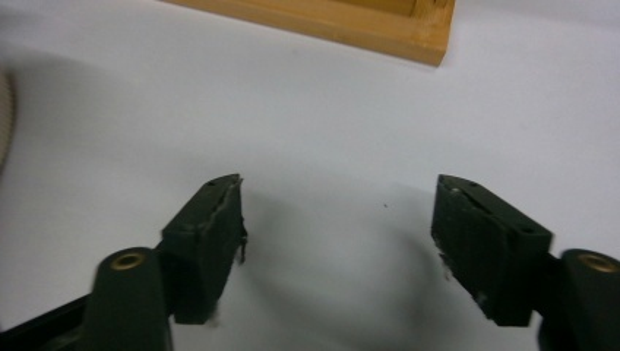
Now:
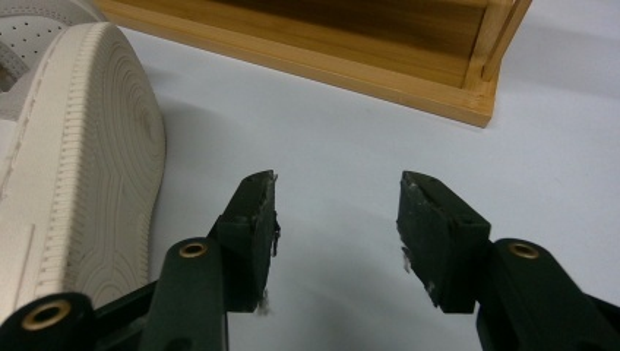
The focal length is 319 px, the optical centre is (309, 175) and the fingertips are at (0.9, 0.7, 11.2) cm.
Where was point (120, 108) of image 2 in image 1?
out of view
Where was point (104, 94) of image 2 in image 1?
out of view
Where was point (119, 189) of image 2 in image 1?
out of view
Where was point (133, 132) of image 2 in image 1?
out of view
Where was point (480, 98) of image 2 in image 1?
[432, 29]
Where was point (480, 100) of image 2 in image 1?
[432, 31]
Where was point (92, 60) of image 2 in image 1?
out of view
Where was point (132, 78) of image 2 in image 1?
out of view
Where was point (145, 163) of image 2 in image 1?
out of view
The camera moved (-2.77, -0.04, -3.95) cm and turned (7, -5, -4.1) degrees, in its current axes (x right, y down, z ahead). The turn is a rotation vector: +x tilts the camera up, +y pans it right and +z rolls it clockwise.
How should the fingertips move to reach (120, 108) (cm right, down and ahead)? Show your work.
Match in image 1: out of view, so can't triangulate
Depth by eye: about 13.5 cm
Right of the camera = (x - centre x) * depth / focal length = (120 - 309) * 13.5 / 319 = -8.0 cm
Down from the camera = (y - centre y) * depth / focal length = (108 - 175) * 13.5 / 319 = -2.8 cm
From the fingertips = (right, down, depth) - fingertips = (-8.0, -2.8, 13.5) - (0.9, 0.7, 11.2) = (-8.9, -3.5, 2.3) cm
Between the fingers? no
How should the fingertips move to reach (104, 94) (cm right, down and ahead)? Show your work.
Match in image 1: out of view, so can't triangulate
Depth by eye: about 12.3 cm
Right of the camera = (x - centre x) * depth / focal length = (104 - 309) * 12.3 / 319 = -7.9 cm
Down from the camera = (y - centre y) * depth / focal length = (94 - 175) * 12.3 / 319 = -3.1 cm
From the fingertips = (right, down, depth) - fingertips = (-7.9, -3.1, 12.3) - (0.9, 0.7, 11.2) = (-8.8, -3.8, 1.1) cm
Between the fingers? no
